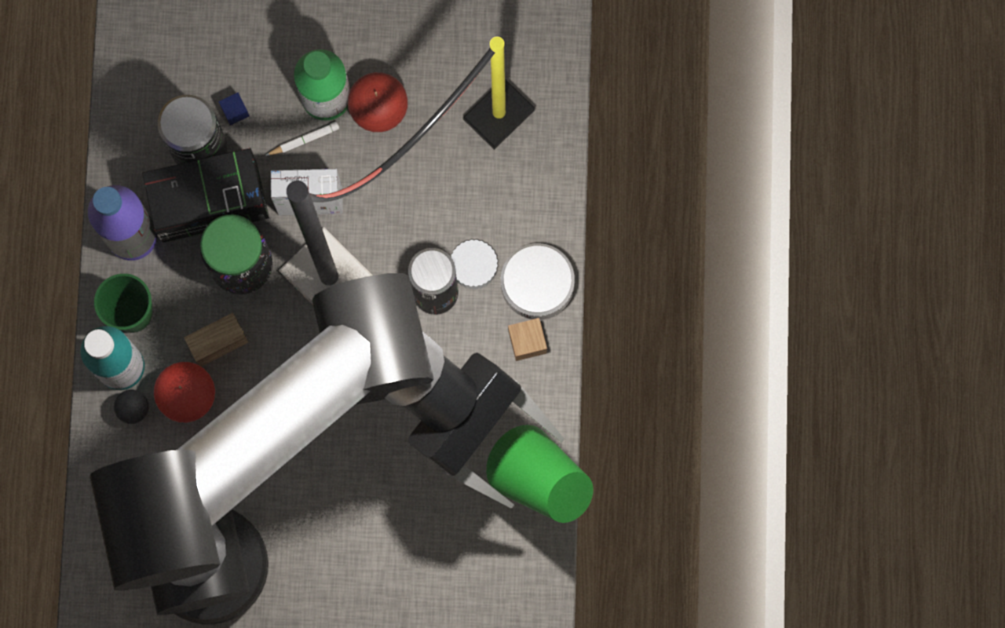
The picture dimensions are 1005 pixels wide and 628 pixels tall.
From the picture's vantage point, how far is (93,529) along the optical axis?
9.641 feet

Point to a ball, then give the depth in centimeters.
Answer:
(131, 407), 292.4 centimeters

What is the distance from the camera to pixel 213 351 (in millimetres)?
2934

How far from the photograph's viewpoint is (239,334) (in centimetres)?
293.7

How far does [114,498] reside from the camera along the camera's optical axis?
2400mm

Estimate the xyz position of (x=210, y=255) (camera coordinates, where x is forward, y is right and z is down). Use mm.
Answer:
(2876, -328, -66)

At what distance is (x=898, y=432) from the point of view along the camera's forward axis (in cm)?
387.6

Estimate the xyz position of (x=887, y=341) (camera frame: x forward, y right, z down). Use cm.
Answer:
(390.1, 58.5, 4.2)

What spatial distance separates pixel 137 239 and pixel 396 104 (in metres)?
0.34

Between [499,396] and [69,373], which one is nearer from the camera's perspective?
[499,396]

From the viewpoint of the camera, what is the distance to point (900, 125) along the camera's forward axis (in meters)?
3.96

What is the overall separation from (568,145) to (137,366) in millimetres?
563

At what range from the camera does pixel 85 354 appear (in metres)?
2.84

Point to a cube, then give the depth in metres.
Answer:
(527, 339), 2.938 metres

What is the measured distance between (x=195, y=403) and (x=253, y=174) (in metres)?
0.27

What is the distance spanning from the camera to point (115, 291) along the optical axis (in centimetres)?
295.1

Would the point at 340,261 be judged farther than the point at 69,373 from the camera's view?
No

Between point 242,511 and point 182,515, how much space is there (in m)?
0.54

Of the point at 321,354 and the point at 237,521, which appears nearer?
the point at 321,354
